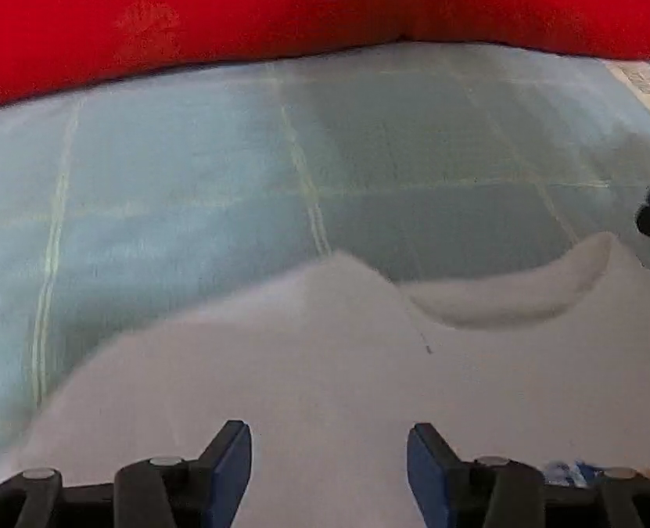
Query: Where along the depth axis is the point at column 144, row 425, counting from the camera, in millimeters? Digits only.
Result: 231
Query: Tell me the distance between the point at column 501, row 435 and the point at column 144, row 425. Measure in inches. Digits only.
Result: 6.1
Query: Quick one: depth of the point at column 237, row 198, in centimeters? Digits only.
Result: 33.3
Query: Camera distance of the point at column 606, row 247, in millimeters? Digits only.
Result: 329
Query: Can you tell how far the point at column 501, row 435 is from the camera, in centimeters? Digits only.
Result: 24.0
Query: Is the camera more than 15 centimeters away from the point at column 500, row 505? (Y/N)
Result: N
